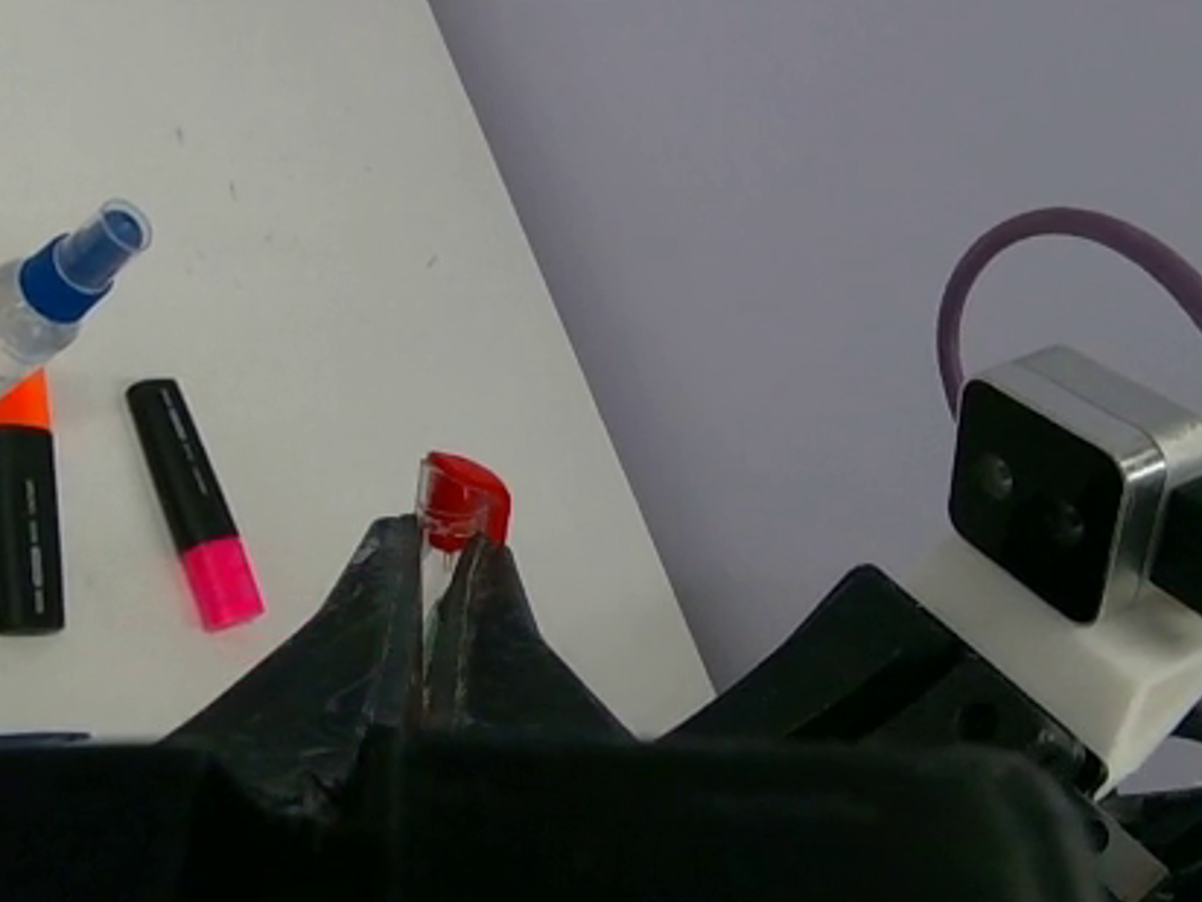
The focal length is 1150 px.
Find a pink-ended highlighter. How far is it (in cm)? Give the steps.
Position in the image: (191, 500)
Edges: (154, 380), (236, 627)
Apparent span = sqrt((236 - 154)**2 + (627 - 380)**2) = 260 px
True span ~ 10.5 cm
Depth = focal length * true span / apparent span = 1150 * 10.5 / 260 = 46.4 cm
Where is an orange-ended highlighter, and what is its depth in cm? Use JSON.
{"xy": [18, 512], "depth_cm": 39.3}
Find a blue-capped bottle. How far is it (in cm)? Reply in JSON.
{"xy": [10, 328], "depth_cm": 34.1}
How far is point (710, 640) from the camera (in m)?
0.785
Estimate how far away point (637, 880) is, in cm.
3.2
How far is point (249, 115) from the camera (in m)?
0.602
